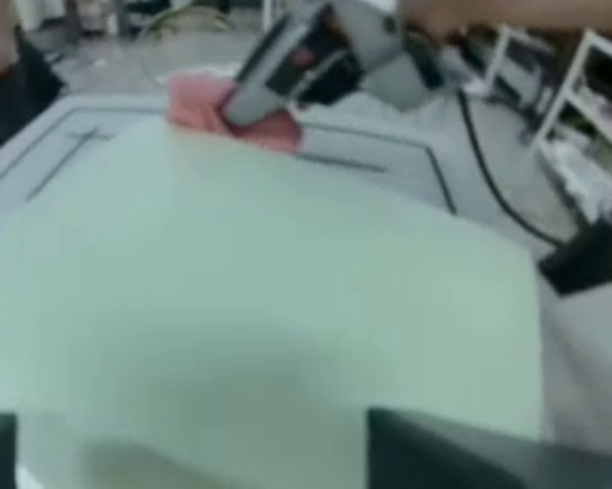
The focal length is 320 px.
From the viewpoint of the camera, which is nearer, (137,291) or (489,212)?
(137,291)

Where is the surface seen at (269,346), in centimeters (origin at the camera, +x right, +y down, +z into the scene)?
(-1.1, 3.5, 10.7)

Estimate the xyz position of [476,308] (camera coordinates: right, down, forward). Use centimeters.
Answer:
(7.5, 2.6, 13.9)

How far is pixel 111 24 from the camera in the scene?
3132 millimetres

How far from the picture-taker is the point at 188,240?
12.1 centimetres

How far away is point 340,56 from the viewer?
0.202 meters

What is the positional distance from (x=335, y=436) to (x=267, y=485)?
2.7 cm

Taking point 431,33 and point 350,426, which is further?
point 431,33

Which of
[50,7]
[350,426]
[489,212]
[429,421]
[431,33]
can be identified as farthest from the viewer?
[50,7]

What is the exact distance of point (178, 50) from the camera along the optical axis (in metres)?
2.948

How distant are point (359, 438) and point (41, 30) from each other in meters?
4.909

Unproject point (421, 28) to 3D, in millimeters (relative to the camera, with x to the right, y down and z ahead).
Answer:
(81, -136, 194)

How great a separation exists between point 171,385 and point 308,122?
38.3 cm

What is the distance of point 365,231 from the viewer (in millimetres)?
145

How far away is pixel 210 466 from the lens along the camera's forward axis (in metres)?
0.082

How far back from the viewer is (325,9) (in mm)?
167

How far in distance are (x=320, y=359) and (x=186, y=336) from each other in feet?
0.155

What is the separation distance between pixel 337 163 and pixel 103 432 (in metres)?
0.332

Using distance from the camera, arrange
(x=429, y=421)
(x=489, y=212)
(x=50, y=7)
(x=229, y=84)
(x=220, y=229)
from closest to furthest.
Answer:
(x=429, y=421) → (x=220, y=229) → (x=229, y=84) → (x=489, y=212) → (x=50, y=7)

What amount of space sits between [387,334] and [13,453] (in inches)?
5.01

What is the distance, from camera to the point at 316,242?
5.36 inches

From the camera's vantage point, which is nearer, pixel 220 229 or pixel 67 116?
pixel 220 229

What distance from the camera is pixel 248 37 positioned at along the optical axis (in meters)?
3.450
